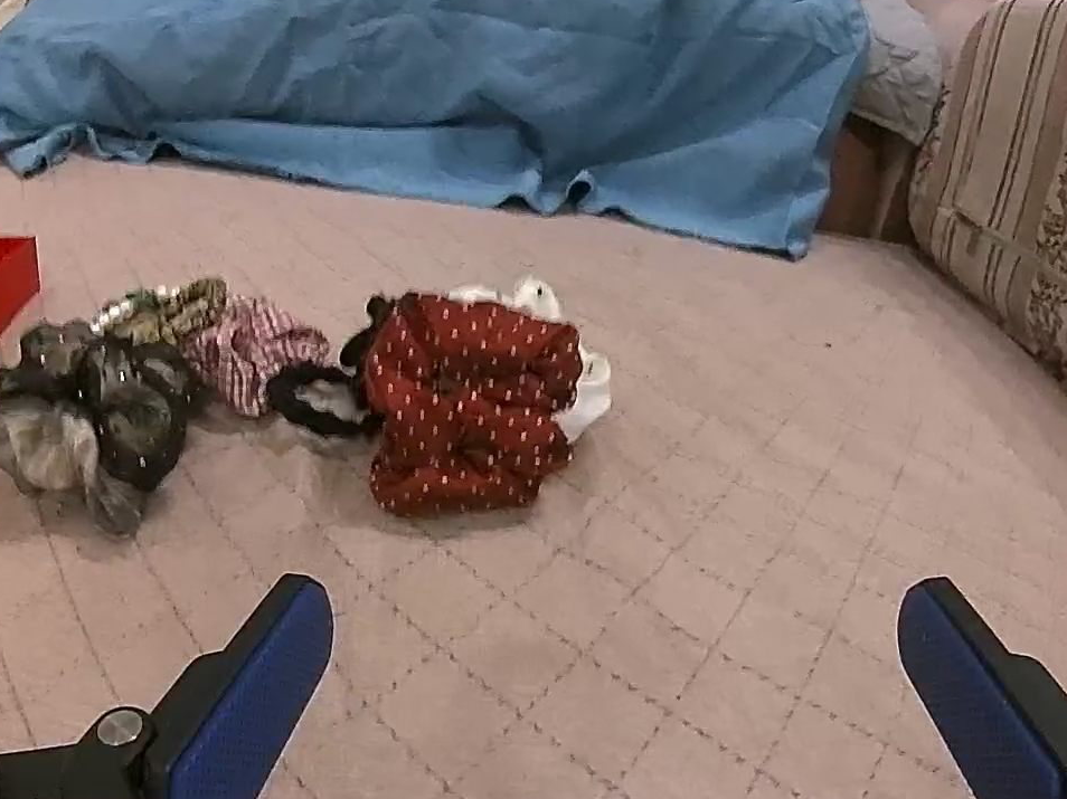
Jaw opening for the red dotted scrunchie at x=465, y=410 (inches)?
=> Approx. 2.7 in
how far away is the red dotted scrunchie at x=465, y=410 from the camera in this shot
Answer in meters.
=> Approx. 0.240 m
